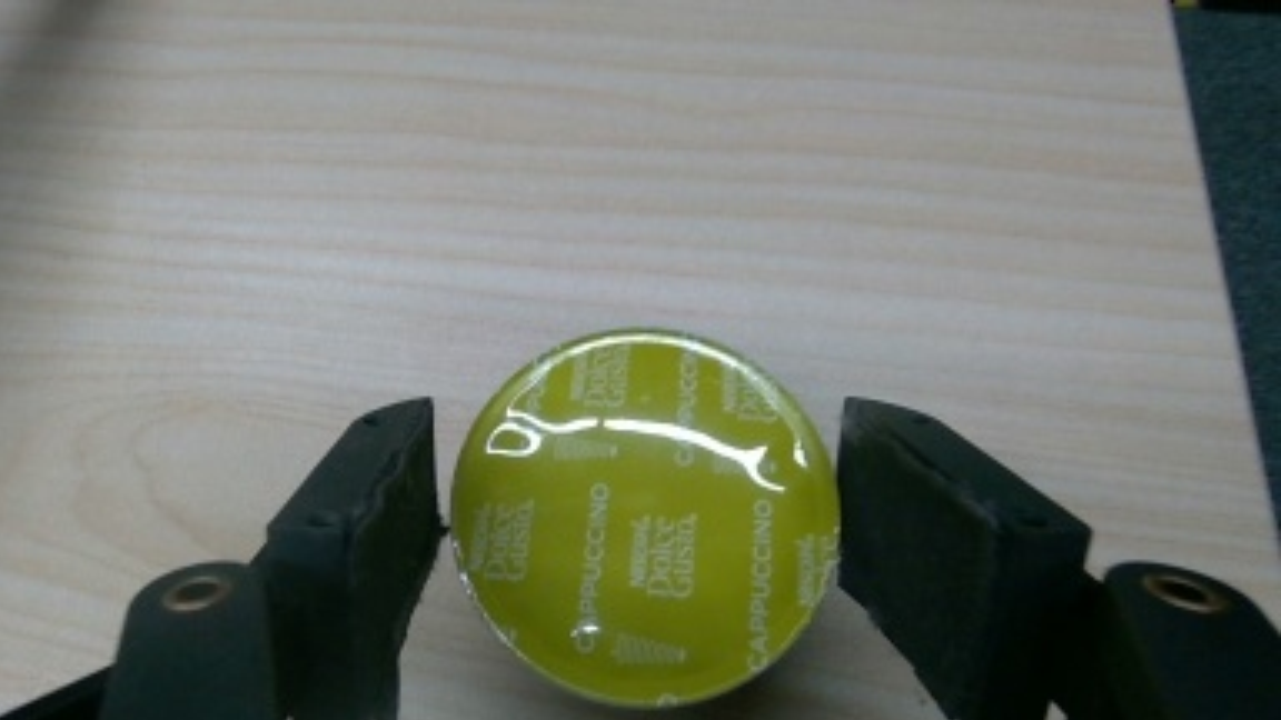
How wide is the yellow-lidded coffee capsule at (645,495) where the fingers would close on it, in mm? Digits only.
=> 45
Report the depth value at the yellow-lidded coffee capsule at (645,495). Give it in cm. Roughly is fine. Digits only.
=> 8
